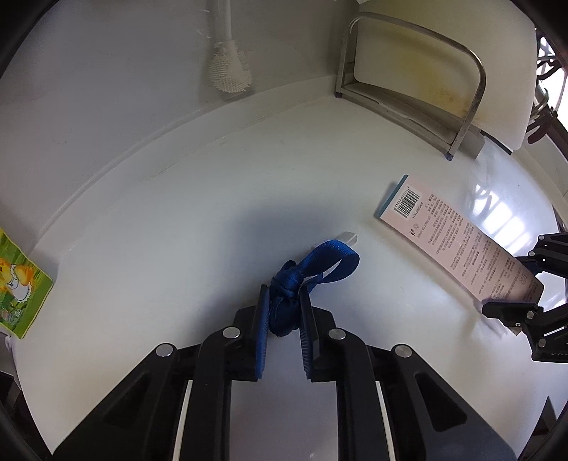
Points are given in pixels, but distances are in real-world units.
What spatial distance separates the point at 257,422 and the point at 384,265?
0.462ft

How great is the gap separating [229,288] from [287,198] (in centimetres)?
8.9

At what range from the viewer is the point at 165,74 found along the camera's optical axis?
141 mm

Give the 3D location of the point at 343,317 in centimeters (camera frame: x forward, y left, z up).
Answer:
(13.1, -3.9, -5.2)

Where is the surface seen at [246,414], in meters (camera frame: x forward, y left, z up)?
(0.098, 0.023, -0.107)

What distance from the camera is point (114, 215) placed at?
17.6cm

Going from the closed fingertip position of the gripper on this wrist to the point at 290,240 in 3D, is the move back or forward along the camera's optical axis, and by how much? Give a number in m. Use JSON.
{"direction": "forward", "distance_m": 0.031}

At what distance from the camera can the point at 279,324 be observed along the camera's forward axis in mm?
112

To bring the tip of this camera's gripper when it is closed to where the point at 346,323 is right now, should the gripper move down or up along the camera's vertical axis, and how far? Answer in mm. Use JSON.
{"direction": "down", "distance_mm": 21}

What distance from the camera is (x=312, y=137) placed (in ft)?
0.778

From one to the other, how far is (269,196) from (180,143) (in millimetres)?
122

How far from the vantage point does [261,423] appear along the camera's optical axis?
3.72 inches

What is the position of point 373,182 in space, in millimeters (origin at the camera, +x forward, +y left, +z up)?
(198, -89, 54)

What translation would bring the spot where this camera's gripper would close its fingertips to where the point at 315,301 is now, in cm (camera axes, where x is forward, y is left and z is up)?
(0.7, -2.1, -0.8)

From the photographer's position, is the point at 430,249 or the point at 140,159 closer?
the point at 430,249

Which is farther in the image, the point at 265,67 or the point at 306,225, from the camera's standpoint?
the point at 265,67

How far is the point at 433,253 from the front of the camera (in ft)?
0.484

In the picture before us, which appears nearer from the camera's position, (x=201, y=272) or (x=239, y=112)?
(x=201, y=272)

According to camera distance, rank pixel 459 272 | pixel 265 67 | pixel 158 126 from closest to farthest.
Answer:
pixel 459 272
pixel 158 126
pixel 265 67

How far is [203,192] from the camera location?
7.43 inches

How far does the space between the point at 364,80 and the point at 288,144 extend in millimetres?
189

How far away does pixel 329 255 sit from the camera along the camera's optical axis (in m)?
0.121

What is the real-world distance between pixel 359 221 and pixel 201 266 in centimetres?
12.9

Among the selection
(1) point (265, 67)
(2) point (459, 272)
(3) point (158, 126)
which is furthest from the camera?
(1) point (265, 67)

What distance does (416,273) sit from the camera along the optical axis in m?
0.147

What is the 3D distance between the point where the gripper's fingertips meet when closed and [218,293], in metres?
0.045

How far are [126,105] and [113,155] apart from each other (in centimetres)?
5.1
